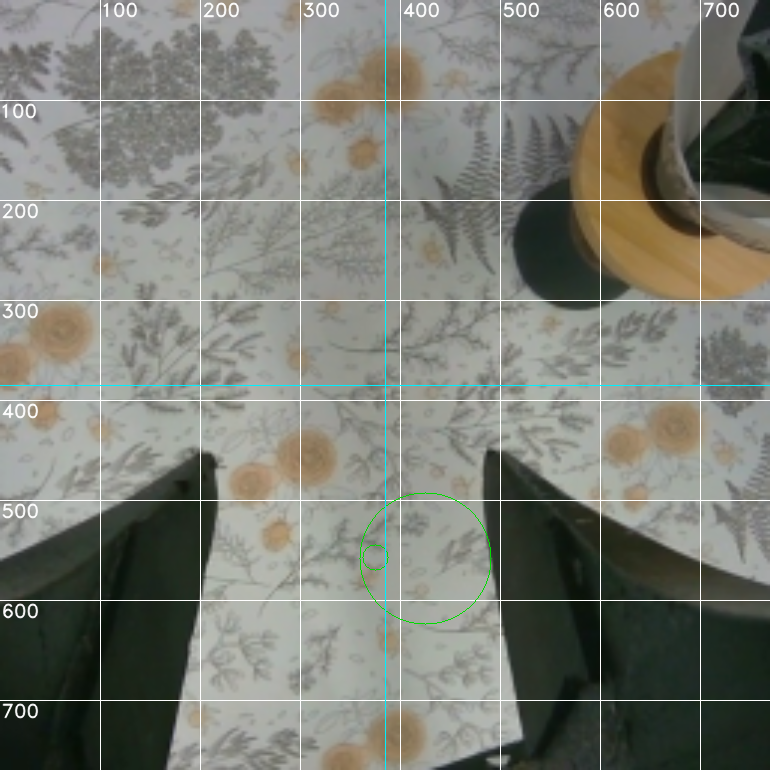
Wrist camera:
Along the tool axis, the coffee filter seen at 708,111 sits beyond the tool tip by 16.8 cm.
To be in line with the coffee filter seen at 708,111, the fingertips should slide 14.7 cm to the right.
